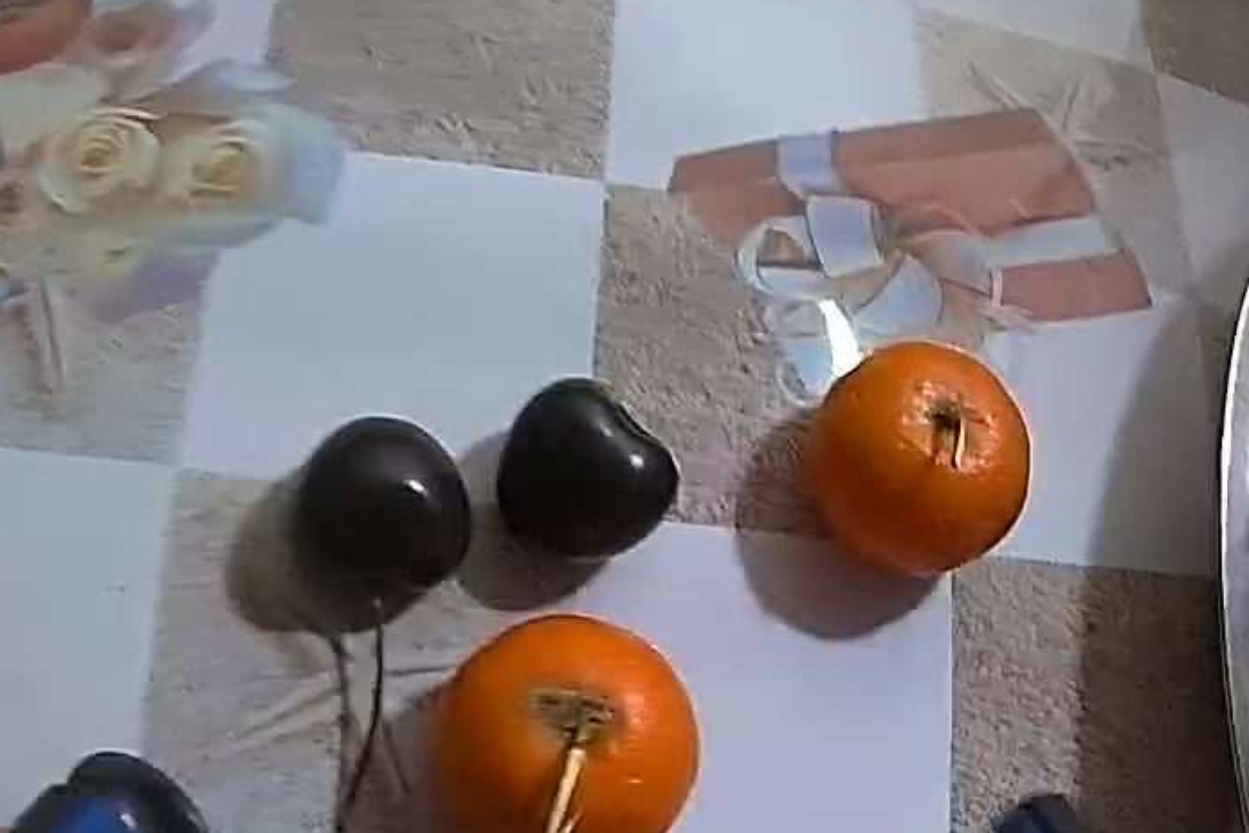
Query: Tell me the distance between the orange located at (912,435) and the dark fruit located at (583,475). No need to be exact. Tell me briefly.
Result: About 5 cm, straight-line.
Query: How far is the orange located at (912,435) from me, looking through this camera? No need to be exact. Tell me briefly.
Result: Depth: 16 cm.
